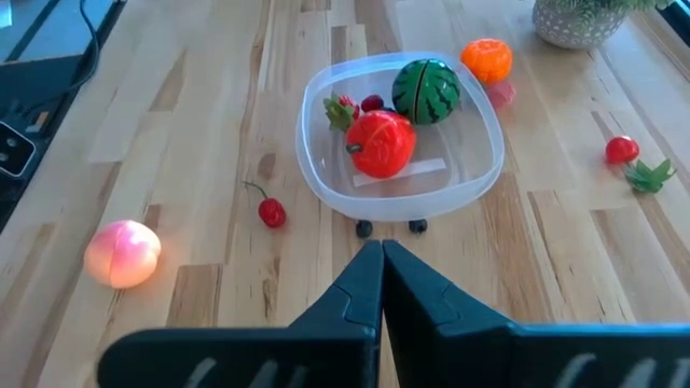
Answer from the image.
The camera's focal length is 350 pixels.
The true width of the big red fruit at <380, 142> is 6.0cm.
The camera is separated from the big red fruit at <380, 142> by 30.1cm.
